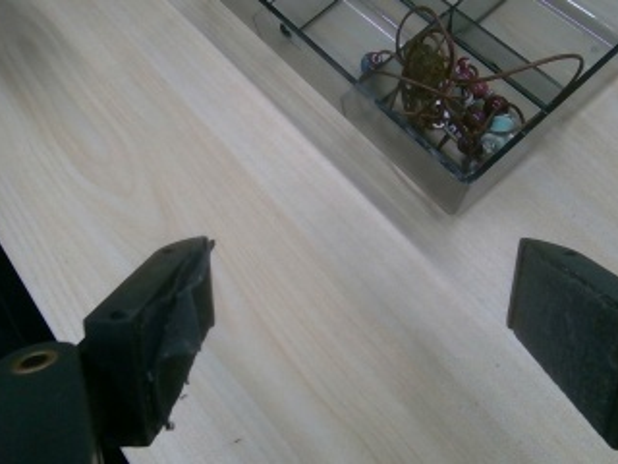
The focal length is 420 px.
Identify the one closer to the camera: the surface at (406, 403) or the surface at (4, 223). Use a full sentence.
Between the surface at (406, 403) and the surface at (4, 223), the one that comes first in depth is the surface at (406, 403).
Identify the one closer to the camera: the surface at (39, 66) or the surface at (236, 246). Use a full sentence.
Between the surface at (39, 66) and the surface at (236, 246), the one that comes first in depth is the surface at (236, 246).
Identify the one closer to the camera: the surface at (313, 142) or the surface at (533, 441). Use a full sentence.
Between the surface at (313, 142) and the surface at (533, 441), the one that comes first in depth is the surface at (533, 441).
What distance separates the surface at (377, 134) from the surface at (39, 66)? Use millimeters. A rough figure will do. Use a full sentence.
The surface at (39, 66) lies at a distance from the surface at (377, 134) of about 193 millimetres.
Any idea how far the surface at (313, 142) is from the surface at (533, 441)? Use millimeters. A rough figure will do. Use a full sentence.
Measured point to point, the surface at (313, 142) and the surface at (533, 441) are 143 millimetres apart.
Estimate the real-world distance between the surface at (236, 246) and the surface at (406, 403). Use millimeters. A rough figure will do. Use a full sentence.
The real-world distance between the surface at (236, 246) and the surface at (406, 403) is approximately 91 millimetres.
